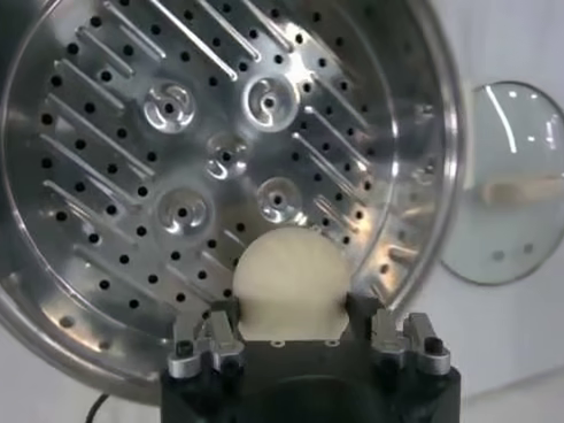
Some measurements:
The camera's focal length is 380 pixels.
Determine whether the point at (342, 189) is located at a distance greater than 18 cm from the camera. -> yes
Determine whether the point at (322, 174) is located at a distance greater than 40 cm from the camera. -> no
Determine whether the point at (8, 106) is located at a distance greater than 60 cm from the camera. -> no
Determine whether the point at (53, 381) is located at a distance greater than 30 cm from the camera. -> yes
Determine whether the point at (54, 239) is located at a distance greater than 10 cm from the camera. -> yes
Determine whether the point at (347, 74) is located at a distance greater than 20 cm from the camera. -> yes
